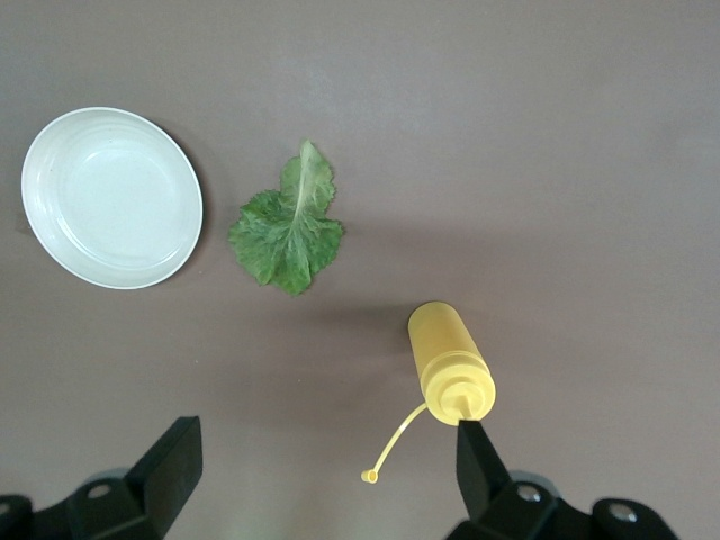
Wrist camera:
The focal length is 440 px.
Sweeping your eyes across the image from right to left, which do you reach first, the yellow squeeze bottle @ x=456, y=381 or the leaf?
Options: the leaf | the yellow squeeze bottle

the yellow squeeze bottle

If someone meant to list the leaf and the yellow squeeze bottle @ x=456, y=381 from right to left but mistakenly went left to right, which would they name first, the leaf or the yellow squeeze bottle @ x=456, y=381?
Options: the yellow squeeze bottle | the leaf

the leaf

